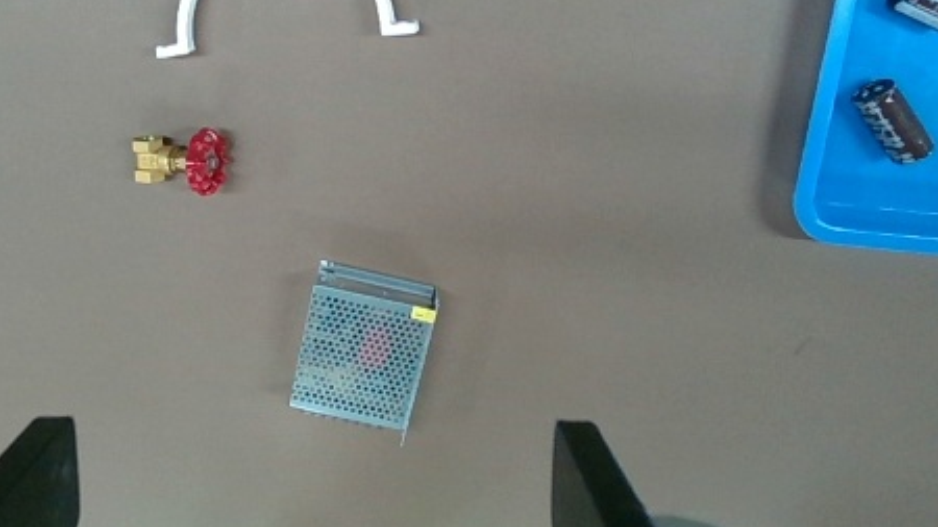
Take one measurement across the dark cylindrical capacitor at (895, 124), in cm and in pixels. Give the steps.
Real size ~ 6.7 cm
Edges: (868, 84), (918, 159)
Size in the image = sqrt((918 - 868)**2 + (159 - 84)**2) = 90 px
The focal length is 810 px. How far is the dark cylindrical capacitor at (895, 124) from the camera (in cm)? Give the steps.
Depth = focal length * real size / size in the image = 810 * 6.7 / 90 = 60.3 cm
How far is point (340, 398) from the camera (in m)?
0.66
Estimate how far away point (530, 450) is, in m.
0.70
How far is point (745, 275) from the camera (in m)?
0.65
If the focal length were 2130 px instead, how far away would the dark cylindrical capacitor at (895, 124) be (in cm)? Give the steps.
Depth = focal length * real size / size in the image = 2130 * 6.7 / 90 = 158.6 cm
